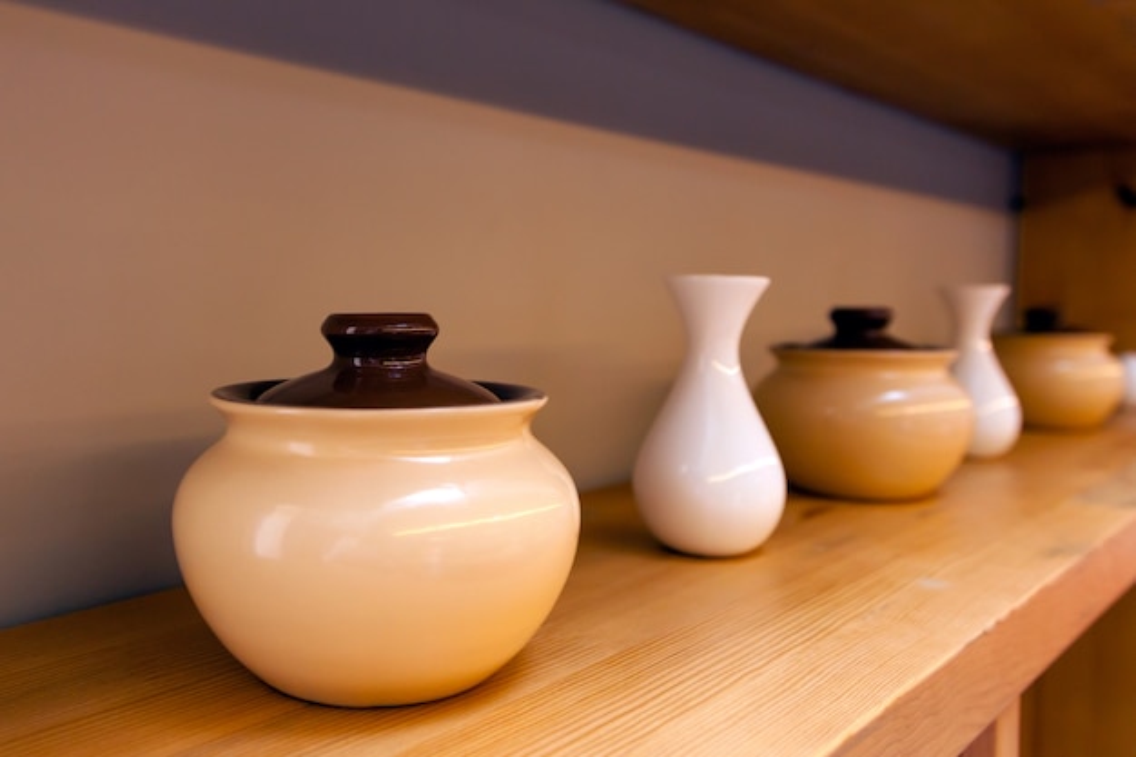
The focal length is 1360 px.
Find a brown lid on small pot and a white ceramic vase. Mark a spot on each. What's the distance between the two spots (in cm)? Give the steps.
Brown lid on small pot: at (378, 367), depth ~ 44.8 cm
White ceramic vase: at (710, 432), depth ~ 57.6 cm
Difference in the image plane ~ 12.6 cm
Depth difference = 57.6 - 44.8 = 12.8 cm
Distance = sqrt(difference in the image plane**2 + depth difference**2) = sqrt(12.6**2 + 12.8**2) = 18.0 cm
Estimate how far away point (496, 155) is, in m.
0.64
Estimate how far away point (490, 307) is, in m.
0.64
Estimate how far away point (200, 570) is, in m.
0.42
